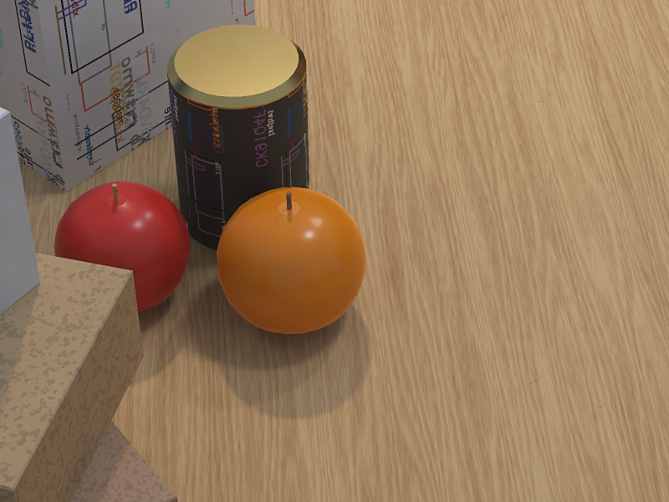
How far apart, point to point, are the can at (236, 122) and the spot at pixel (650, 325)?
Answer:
Somewhere around 24.5 centimeters.
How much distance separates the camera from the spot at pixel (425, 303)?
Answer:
Roughly 88.3 centimeters.
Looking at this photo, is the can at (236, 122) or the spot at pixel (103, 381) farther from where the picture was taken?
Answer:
The can at (236, 122), I'd say.
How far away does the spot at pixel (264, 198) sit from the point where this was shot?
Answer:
The spot at pixel (264, 198) sits about 84.2 centimeters away.
